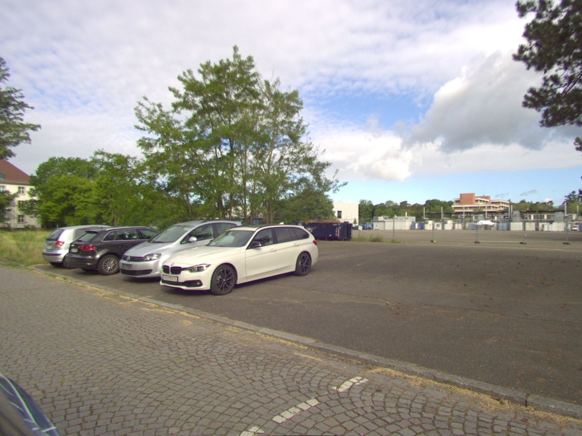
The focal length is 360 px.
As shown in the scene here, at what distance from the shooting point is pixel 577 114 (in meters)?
8.23

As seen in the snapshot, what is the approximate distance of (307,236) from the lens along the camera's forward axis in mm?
10472

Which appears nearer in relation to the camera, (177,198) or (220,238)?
(220,238)

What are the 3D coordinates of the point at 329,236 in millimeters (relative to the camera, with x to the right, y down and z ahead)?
(3362, 1574, 31825)

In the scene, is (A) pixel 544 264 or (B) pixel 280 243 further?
(A) pixel 544 264

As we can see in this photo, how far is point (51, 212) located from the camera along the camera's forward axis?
2761 inches

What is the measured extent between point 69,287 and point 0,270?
241 inches

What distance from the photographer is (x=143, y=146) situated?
17.7m

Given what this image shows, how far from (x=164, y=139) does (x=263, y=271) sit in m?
10.6

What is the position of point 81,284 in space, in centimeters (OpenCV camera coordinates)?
(-586, 181, 1044)

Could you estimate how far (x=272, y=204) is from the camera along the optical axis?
63.5ft

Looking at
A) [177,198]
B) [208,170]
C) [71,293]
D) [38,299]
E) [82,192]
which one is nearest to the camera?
[38,299]

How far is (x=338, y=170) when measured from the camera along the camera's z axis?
77.0 feet

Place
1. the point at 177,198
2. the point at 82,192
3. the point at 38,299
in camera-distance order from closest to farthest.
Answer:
the point at 38,299 < the point at 177,198 < the point at 82,192

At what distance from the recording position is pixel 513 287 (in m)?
7.75

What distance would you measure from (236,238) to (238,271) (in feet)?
6.79

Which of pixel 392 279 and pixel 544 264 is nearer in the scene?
pixel 392 279

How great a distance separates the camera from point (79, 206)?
69.9 metres

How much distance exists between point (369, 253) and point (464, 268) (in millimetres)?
5541

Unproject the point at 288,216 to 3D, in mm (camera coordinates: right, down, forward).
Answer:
(-171, -109, 23922)

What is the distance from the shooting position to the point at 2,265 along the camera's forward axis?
15.6 meters

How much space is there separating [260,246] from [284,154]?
14076 mm

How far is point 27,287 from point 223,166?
900 centimetres
